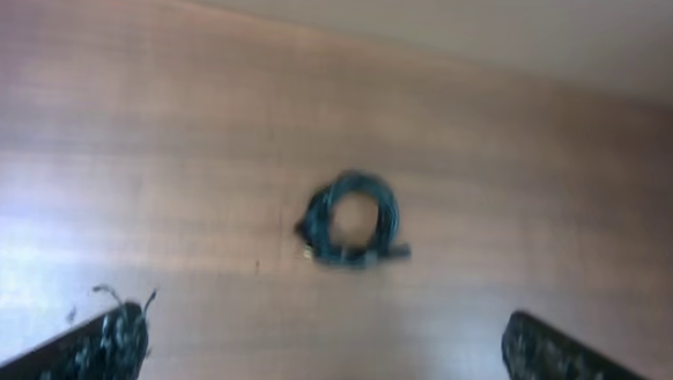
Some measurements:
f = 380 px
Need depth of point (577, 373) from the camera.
7.0 centimetres.
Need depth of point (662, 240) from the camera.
65.5 centimetres.
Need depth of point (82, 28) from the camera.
46.9 centimetres.
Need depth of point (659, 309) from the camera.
59.6 centimetres.
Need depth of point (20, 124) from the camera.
40.6 centimetres.
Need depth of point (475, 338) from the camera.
48.1 centimetres.
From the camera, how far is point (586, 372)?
6.8 centimetres.
